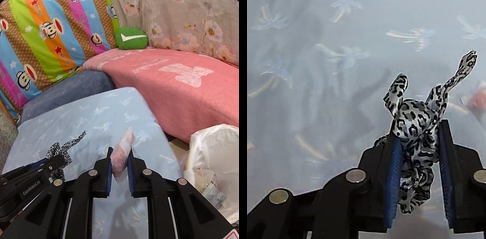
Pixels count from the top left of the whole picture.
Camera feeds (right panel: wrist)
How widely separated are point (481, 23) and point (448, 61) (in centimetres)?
9.6

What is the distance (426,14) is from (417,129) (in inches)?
9.25

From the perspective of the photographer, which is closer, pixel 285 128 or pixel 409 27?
pixel 285 128

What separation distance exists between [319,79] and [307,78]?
12 mm

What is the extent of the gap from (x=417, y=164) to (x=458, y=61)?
187 mm

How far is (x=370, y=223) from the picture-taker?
0.252 ft

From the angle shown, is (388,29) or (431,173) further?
(388,29)

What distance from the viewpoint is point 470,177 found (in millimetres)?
79

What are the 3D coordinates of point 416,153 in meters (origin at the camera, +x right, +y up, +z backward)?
(0.022, -0.016, -0.113)

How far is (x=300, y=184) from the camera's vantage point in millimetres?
197

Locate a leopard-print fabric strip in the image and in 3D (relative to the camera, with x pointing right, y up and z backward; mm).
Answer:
(420, 114), at (24, 2, -111)

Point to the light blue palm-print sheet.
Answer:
[250, 48]

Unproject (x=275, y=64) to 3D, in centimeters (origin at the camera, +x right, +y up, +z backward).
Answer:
(-9.4, 5.1, -24.4)

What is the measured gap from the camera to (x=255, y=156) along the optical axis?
20.3 centimetres

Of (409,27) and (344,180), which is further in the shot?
(409,27)

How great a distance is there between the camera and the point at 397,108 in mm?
115

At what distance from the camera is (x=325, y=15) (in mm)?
278

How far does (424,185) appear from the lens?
0.123m

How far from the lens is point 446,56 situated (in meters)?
0.266
